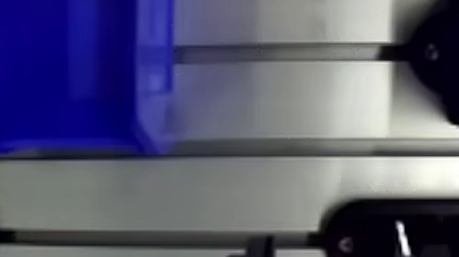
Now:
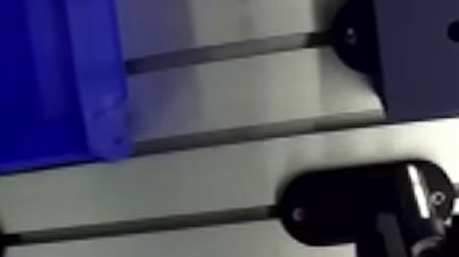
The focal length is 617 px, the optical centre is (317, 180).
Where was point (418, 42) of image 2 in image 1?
out of view
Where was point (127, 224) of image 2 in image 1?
[143, 236]
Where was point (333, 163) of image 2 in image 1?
[389, 192]
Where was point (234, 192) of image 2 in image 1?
[276, 212]
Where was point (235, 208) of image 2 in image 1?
[275, 231]
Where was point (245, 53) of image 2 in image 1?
[310, 58]
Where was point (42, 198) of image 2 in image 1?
[49, 193]
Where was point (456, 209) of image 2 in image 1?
out of view
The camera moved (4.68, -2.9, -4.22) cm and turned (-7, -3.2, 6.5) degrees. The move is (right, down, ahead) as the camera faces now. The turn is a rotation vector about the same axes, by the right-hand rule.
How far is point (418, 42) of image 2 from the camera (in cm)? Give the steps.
Same point in image 1: out of view, so can't triangulate
Depth by eye ≈ 27.4 cm
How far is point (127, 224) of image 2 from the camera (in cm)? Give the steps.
Same point in image 1: (143, 236)
Lens distortion: too large to triangulate
Depth by eye ≈ 38.7 cm
